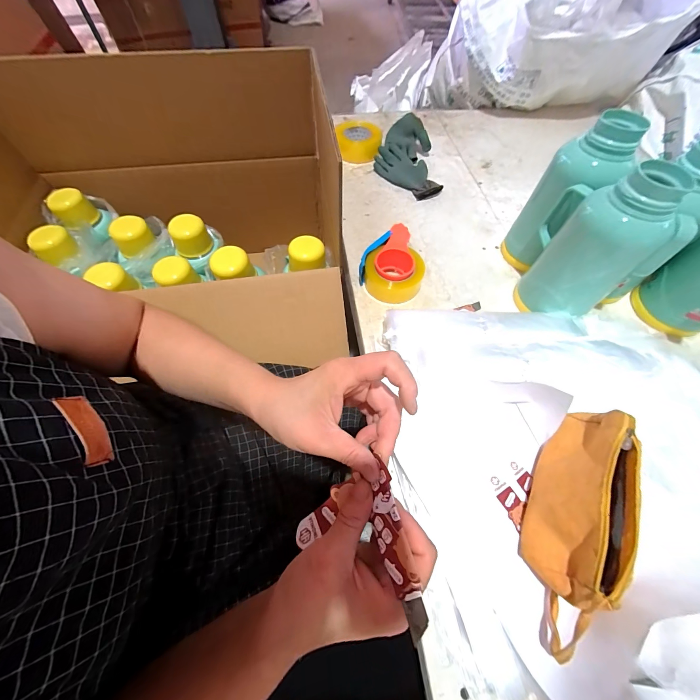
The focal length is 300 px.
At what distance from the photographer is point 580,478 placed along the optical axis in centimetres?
33.9

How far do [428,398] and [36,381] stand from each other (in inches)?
16.82

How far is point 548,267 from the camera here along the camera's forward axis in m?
0.546

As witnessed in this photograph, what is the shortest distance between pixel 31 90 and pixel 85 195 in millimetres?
204

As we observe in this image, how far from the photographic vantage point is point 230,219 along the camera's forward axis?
36.52 inches

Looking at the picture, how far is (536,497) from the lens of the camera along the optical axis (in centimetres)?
37.6

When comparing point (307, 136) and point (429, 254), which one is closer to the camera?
point (429, 254)

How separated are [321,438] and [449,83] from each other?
1.326 meters

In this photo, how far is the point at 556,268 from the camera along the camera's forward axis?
533 millimetres

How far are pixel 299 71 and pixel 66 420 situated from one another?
0.756m

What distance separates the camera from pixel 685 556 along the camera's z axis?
332 millimetres

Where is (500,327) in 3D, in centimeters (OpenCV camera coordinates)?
(26.1, -3.9, 51.4)

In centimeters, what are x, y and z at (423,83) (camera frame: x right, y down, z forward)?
(30.9, -111.9, 124.6)

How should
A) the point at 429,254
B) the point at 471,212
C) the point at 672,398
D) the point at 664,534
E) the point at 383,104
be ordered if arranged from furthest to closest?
1. the point at 383,104
2. the point at 471,212
3. the point at 429,254
4. the point at 672,398
5. the point at 664,534

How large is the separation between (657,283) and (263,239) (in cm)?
100.8

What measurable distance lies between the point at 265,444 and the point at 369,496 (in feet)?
1.054

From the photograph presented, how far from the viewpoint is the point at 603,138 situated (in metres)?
0.466

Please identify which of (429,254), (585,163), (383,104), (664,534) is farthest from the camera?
(383,104)

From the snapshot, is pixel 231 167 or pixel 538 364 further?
pixel 231 167

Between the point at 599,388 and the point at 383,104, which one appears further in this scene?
the point at 383,104

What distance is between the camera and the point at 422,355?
48.4cm

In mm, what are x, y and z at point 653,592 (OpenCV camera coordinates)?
(327, 261, 319)

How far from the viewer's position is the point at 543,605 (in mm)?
350
